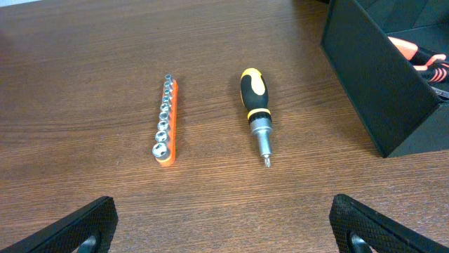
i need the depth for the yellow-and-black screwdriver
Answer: roughly 24.8cm
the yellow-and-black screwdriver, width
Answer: roughly 2.3cm
